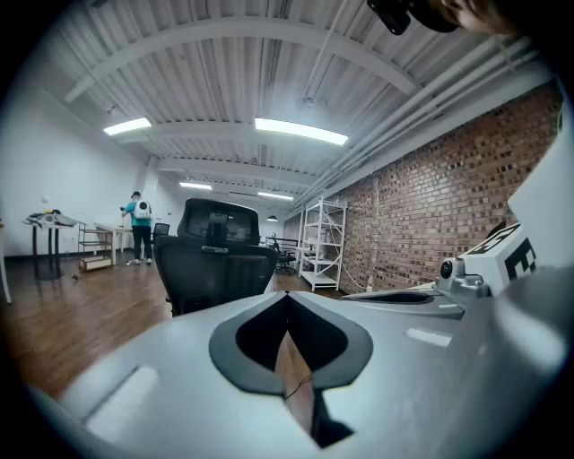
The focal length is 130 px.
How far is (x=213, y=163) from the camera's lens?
343.9 cm

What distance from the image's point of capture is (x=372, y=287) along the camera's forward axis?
188.7cm

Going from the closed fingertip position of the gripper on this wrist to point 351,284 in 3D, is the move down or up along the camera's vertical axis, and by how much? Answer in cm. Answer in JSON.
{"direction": "down", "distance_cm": 110.9}

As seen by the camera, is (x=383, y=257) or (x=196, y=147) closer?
(x=383, y=257)

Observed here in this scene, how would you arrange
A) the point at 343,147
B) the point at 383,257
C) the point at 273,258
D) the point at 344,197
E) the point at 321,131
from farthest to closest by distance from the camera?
the point at 344,197, the point at 343,147, the point at 383,257, the point at 321,131, the point at 273,258

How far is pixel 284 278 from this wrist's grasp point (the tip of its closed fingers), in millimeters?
3577

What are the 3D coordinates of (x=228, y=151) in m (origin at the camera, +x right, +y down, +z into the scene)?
(-1.519, -1.920, 3.064)

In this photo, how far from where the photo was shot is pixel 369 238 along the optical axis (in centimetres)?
215.4

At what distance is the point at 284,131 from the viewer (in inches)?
60.00

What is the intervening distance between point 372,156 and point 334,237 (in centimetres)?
198.1

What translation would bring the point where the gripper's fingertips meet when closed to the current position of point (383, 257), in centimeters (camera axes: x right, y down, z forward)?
(146.1, 42.9, 167.7)

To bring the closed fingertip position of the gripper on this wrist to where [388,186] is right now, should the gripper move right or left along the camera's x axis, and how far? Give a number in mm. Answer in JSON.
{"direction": "right", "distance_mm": 1597}

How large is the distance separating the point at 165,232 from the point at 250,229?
14.673ft

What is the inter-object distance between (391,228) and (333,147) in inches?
72.09

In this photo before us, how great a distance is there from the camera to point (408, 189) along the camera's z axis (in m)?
1.447

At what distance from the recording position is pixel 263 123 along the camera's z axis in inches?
55.12

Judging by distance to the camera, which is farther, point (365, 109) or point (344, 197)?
point (344, 197)

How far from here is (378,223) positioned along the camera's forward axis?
6.535 feet

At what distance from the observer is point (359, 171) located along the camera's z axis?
8.446ft

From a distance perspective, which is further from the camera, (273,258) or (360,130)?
(360,130)

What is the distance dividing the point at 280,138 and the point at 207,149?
2.100 metres

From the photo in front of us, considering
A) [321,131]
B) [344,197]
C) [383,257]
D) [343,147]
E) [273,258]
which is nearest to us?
[273,258]

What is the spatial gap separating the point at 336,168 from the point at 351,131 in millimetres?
839

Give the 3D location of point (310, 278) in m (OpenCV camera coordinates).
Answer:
(0.560, 1.248, 3.085)

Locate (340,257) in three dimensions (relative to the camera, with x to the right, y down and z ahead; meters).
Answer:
(1.185, 0.704, 2.862)

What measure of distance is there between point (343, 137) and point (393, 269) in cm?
191.8

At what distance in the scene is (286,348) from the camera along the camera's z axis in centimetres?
106.3
